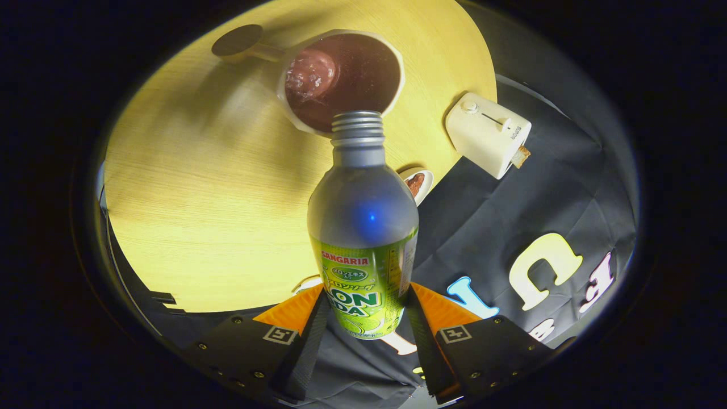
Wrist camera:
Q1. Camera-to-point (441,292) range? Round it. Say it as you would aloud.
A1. sixty-one centimetres

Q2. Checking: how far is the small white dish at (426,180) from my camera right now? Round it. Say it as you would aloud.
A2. fifty-one centimetres

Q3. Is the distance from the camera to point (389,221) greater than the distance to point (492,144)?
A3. no

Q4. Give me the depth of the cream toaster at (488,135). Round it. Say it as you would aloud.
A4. twenty-nine centimetres

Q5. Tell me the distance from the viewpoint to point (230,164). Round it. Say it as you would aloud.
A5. nineteen centimetres

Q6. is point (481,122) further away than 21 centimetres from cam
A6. yes

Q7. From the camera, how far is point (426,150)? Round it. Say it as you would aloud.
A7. forty-one centimetres

